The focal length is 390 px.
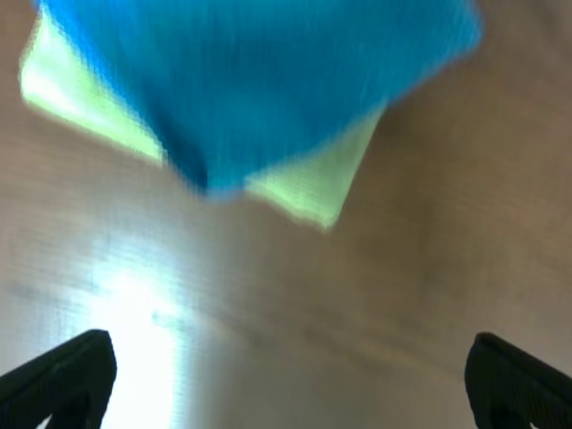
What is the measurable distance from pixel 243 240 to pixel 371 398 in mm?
141

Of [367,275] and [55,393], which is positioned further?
[367,275]

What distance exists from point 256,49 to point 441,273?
176 mm

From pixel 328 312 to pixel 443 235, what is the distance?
86 mm

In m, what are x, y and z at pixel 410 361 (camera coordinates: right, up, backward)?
(0.083, -0.098, -0.256)

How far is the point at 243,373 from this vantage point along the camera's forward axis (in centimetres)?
24.0

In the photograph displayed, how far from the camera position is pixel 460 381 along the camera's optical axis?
0.872 ft

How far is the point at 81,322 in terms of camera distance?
0.714 ft

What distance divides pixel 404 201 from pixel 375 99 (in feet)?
0.266

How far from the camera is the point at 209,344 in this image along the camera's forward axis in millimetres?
232

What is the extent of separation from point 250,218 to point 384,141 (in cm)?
8.8

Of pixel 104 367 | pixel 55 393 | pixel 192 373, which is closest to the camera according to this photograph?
pixel 55 393

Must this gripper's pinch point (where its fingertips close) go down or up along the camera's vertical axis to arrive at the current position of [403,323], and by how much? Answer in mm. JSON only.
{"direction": "down", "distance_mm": 36}

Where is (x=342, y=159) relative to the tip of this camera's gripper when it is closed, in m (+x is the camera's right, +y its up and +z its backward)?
(0.028, 0.060, -0.090)

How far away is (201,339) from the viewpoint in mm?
231

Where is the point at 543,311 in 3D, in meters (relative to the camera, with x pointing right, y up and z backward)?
(0.177, -0.067, -0.263)

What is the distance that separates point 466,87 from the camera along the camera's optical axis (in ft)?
0.724

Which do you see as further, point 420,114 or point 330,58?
point 420,114

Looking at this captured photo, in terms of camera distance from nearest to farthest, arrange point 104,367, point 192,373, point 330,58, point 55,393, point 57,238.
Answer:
point 55,393
point 104,367
point 330,58
point 57,238
point 192,373

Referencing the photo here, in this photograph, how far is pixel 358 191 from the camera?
0.225 meters

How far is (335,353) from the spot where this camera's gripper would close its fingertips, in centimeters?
16.4

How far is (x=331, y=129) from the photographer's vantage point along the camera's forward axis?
0.166 metres

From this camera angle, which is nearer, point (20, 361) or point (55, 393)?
point (55, 393)

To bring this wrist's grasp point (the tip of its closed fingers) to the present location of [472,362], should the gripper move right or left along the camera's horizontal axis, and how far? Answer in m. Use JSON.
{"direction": "right", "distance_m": 0.046}

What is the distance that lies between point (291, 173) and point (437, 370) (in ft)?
0.588

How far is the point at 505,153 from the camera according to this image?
233 mm

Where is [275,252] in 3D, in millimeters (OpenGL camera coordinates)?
(-6, -22, -225)
